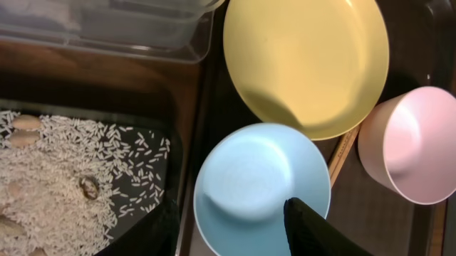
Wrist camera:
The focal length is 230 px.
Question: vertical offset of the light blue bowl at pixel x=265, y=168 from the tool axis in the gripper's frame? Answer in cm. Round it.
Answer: 7 cm down.

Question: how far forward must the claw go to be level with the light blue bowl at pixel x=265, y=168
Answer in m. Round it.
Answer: 0.12 m.

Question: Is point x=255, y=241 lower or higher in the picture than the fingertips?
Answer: Lower.

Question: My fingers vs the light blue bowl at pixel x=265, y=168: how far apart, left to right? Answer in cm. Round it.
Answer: 4 cm right.

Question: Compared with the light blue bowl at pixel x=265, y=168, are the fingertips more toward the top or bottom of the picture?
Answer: Bottom.

